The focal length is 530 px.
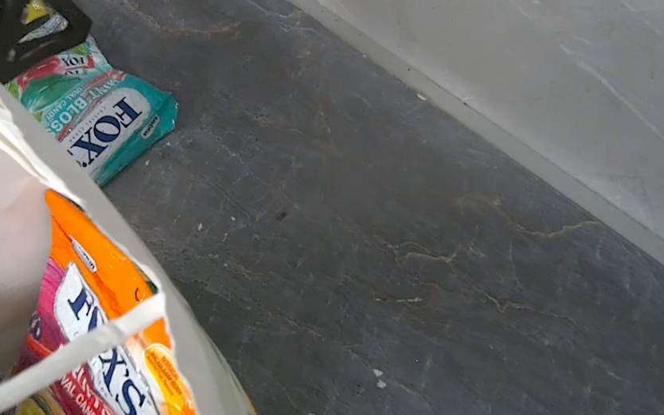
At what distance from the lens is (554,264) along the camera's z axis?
425mm

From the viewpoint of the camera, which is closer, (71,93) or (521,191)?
(71,93)

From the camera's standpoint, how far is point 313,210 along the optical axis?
1.370 feet

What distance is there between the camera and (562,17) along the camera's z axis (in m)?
0.41

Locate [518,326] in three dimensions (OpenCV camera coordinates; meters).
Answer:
(0.124, 0.078, 0.397)

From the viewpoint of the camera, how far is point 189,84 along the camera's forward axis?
0.46 metres

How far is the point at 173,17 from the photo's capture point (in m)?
0.49

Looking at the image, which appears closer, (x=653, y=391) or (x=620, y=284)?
(x=653, y=391)

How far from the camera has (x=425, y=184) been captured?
0.44m

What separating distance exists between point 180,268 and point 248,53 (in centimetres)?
20.5

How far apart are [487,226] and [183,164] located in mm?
241

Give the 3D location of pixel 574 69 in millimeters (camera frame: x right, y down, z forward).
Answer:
(169, -93, 423)

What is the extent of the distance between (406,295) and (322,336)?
0.223 feet

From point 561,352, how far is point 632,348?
4.9 cm

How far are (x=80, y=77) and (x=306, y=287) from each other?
23.9 cm

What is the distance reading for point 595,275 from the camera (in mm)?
425

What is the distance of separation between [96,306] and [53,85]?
11.39 inches

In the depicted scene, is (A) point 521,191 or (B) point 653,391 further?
(A) point 521,191

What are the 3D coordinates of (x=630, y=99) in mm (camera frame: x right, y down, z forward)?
(200, -69, 411)

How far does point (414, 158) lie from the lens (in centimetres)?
45.2

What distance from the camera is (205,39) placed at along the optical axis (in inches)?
19.12

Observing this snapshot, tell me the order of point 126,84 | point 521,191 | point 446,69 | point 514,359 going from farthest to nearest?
1. point 446,69
2. point 521,191
3. point 126,84
4. point 514,359

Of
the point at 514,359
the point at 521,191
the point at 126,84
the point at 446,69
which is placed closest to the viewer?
the point at 514,359
